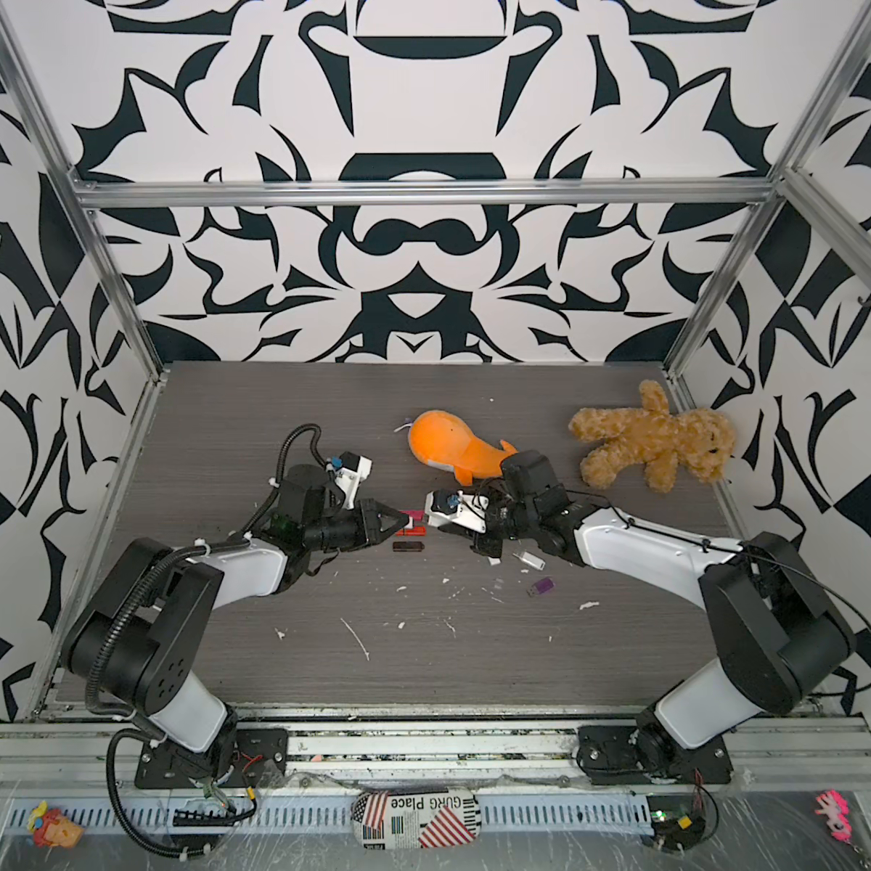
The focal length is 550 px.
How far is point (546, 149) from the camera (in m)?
0.908
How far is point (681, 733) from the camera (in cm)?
63.0
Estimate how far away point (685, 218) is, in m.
1.007
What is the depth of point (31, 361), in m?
0.857
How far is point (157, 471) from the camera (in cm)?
108.5
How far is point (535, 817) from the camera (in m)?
0.717
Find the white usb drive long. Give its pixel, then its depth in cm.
(528, 559), 93.4 cm
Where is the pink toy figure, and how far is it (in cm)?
(836, 810), 71.2 cm
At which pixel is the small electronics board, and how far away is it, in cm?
(673, 816), 72.5 cm
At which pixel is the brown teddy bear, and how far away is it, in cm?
(698, 443), 100.0 cm
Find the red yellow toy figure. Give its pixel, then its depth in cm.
(48, 826), 67.8 cm
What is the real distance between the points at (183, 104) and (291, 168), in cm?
18.2
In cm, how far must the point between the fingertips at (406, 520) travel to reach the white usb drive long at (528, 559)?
23.1
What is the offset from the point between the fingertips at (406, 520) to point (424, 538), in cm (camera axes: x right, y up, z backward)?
3.5, -4.8, -9.2
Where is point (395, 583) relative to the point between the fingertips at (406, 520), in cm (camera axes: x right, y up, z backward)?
-1.8, -11.2, -4.7
